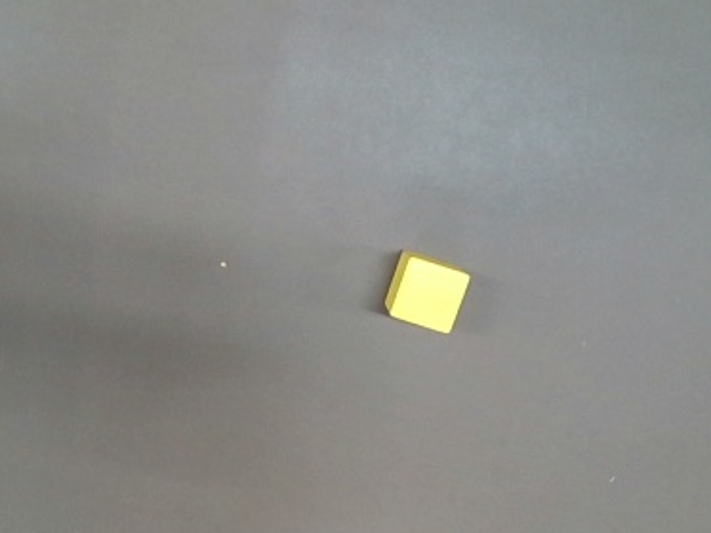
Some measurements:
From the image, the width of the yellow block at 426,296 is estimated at 55mm.
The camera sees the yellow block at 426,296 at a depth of 576mm.
